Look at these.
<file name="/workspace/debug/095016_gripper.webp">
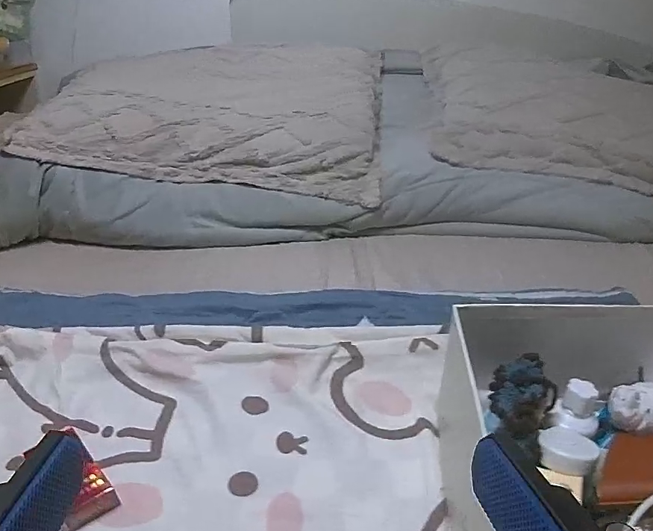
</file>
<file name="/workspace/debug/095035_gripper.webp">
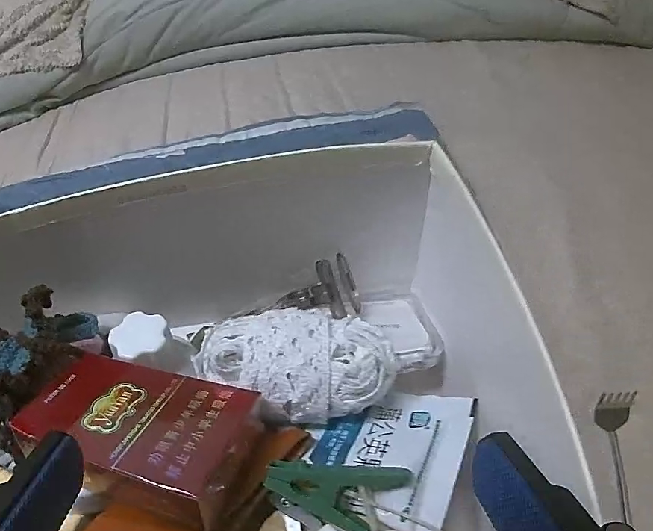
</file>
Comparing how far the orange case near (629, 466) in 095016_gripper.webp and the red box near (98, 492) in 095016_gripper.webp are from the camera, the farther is the red box.
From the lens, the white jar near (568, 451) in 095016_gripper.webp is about twenty-seven centimetres away.
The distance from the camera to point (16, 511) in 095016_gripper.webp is six centimetres.
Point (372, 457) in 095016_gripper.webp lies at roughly thirty-five centimetres from the camera.
